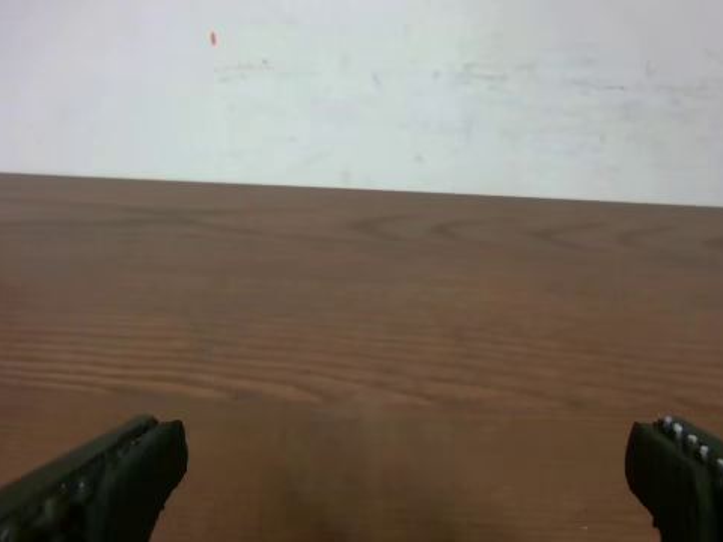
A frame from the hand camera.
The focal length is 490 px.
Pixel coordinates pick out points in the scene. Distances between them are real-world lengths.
Operator: How much distance lies between point (100, 313) and point (577, 372), point to point? Reply in plain English.
Robot: The distance of point (100, 313) from point (577, 372) is about 14.6 inches.
Operator: How much distance lies between point (127, 216) and point (158, 471), point to point? Reply in plain English.
Robot: The distance of point (127, 216) from point (158, 471) is about 20.4 inches.
Operator: How much distance lies between point (89, 164) and point (597, 297), point to point? Reply in plain English.
Robot: The distance of point (89, 164) from point (597, 297) is about 24.1 inches.
Operator: I want the depth gap: how far behind point (158, 471) is point (127, 216)? Reply in plain English.
Robot: Depth-wise, point (127, 216) exceeds point (158, 471) by 18.2 inches.
Operator: Need depth of point (630, 109) from the camera. Reply in plain English.
Robot: The camera sees point (630, 109) at a depth of 21.2 inches.
Operator: Which is more close to camera, point (597, 297) or point (577, 372)? Reply in plain English.
Robot: Comparing point (597, 297) with point (577, 372), the nearer to the camera is point (577, 372).
Operator: Which is the more distant of point (89, 164) and point (100, 313)? Reply in plain English.
Robot: Measured from the camera, the farther of point (89, 164) and point (100, 313) is point (89, 164).
